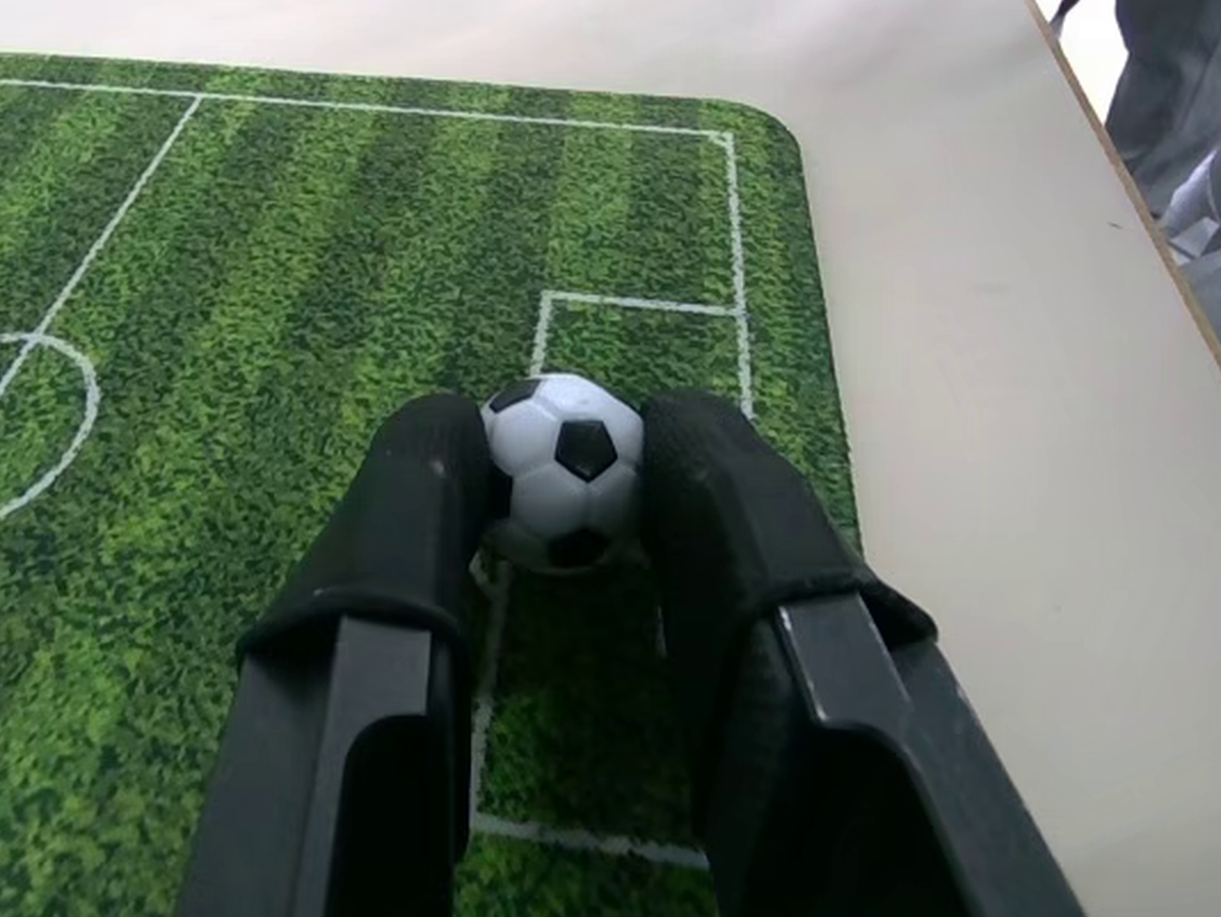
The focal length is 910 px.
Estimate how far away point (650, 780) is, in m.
0.089
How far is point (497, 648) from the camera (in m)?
0.099
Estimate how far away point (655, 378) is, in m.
0.126
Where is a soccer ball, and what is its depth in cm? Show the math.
Position in the image: (563, 465)
Opposite edges: (562, 373), (562, 572)
Apparent size = 572 - 373 = 199 px
True size ≈ 2.1 cm
Depth = focal length * true size / apparent size = 910 * 2.1 / 199 = 9.6 cm
